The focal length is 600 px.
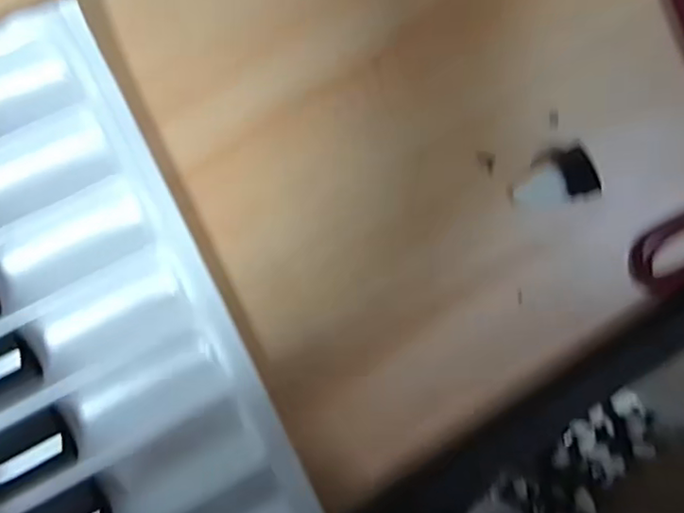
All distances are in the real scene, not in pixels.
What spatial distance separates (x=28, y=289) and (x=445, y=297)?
0.246 meters

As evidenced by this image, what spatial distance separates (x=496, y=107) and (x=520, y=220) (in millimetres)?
73

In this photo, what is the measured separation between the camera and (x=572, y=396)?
0.391 metres

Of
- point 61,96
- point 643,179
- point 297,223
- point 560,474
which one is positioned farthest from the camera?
point 560,474

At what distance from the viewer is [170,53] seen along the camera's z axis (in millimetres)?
334

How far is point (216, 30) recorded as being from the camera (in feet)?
1.105

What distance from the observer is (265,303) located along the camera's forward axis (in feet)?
1.192

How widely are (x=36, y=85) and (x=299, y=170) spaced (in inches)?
6.25

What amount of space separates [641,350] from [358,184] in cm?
19.4

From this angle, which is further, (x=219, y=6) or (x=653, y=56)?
(x=653, y=56)

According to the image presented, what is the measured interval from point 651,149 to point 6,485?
1.432 feet

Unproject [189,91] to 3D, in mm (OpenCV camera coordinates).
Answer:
(-91, -98, 340)

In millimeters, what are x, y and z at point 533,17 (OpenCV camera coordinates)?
(122, -154, 376)

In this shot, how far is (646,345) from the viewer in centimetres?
38.3

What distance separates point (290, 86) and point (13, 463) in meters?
0.263

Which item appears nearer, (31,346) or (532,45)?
(31,346)

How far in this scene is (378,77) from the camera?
360mm

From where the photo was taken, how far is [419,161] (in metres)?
0.373

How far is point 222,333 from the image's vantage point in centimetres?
34.5

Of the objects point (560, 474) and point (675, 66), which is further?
point (560, 474)

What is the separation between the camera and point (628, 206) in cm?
40.3

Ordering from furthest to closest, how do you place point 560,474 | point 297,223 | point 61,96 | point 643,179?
point 560,474
point 643,179
point 297,223
point 61,96

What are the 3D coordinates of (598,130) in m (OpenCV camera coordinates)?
(0.166, -0.084, 0.397)
